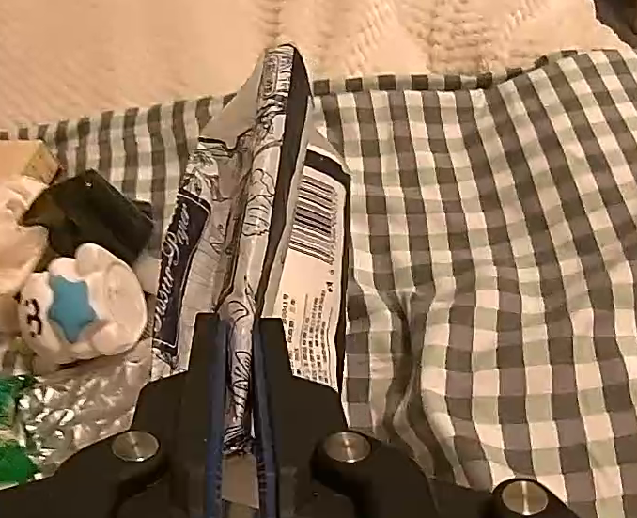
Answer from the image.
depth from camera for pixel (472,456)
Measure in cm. 16.7 cm
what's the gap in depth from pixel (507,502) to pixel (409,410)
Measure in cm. 12.5 cm
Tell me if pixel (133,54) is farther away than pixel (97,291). yep
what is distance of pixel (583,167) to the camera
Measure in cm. 24.4 cm
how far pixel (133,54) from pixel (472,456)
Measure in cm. 35.9 cm
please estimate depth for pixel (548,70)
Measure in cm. 28.4 cm
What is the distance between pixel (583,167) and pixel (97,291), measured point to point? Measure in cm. 22.4 cm
